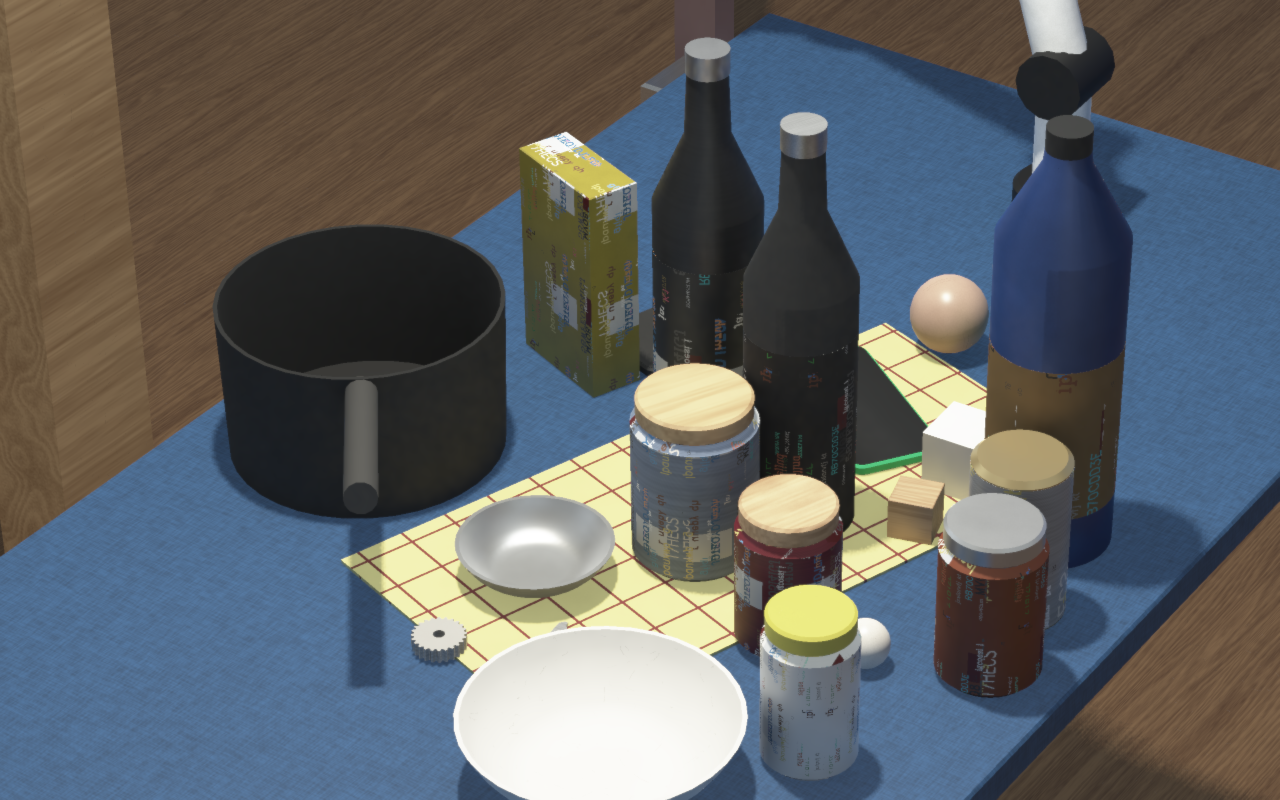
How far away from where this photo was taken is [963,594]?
89.55 inches

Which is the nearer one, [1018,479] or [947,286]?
[1018,479]

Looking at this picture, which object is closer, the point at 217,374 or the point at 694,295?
the point at 694,295

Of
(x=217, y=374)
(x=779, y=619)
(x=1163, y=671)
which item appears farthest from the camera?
(x=217, y=374)

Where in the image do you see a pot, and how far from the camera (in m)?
(356, 330), 2.631 m

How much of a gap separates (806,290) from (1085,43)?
47.5 cm

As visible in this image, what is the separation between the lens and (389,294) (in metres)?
2.616

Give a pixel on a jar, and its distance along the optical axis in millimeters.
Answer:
[991,595], 2267 millimeters

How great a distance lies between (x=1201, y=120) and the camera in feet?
15.707

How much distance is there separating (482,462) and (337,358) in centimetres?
17.9

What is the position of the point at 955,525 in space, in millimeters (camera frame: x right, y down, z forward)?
(196, 78, 2274)

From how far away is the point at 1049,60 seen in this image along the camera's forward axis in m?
2.703

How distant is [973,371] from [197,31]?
258.7 centimetres

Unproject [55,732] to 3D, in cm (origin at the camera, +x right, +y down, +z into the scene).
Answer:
(-36.7, 20.9, 230.1)

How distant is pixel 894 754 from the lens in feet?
7.458

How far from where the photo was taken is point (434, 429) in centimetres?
246.6

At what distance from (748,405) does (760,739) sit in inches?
9.21

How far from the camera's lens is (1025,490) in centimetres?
230.3

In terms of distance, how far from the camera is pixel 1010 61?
4.928 metres
